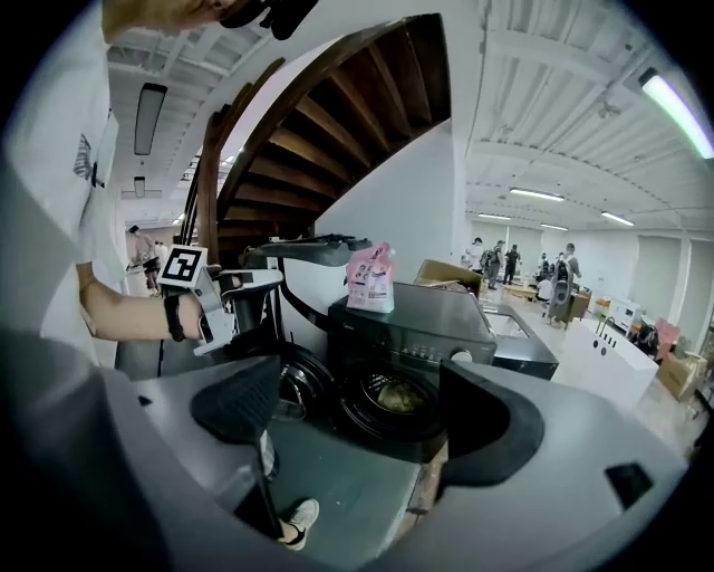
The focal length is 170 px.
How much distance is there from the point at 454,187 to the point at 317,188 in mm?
1437

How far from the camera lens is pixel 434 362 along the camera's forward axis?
1.516ft

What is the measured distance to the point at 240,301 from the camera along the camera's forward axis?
26.8 cm

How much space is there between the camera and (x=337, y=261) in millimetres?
897

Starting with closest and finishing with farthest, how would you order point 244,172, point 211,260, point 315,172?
1. point 244,172
2. point 211,260
3. point 315,172

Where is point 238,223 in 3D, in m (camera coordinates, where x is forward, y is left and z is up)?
(1.530, 1.269, 0.619)

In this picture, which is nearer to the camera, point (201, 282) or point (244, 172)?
point (201, 282)

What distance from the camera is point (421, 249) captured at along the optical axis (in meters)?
1.787

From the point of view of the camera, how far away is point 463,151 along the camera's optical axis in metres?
1.612

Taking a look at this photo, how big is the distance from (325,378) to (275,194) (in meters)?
1.588

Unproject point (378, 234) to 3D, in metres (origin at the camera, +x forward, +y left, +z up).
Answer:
(1.920, -0.258, 0.560)

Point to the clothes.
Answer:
(398, 394)

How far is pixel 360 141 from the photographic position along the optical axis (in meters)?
1.333

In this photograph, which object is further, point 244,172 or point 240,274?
point 244,172

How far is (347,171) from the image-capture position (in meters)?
1.661

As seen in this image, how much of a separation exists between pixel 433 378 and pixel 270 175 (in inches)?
62.84

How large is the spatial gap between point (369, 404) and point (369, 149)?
2.155 meters

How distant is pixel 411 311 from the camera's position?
0.612m
